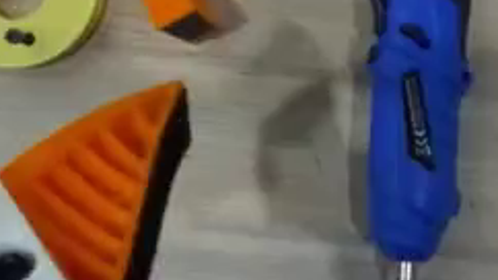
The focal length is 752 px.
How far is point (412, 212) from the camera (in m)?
0.377
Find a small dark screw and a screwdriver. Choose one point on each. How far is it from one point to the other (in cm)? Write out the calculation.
Small dark screw: at (23, 38), depth: about 39.7 cm
Screwdriver: at (414, 54), depth: about 38.4 cm
Gap in the image plane: about 20.5 cm
Depth gap = 39.7 - 38.4 = 1.3 cm
Total distance = sqrt(gap in the image plane^2 + depth gap^2) = sqrt(20.5^2 + 1.3^2) = 20.5 cm
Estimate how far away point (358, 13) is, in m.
0.425
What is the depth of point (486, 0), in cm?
42.7
